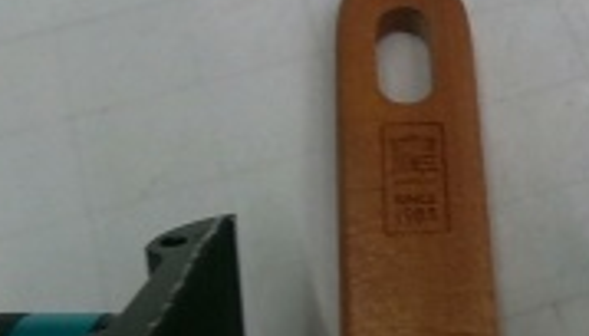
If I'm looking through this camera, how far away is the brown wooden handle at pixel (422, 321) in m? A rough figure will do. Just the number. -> 0.11
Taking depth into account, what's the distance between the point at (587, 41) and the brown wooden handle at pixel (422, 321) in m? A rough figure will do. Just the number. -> 0.07
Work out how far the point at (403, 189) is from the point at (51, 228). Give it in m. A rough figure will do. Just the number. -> 0.06
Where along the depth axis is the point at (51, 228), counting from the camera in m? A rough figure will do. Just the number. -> 0.13
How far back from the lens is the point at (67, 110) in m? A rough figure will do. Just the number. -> 0.14
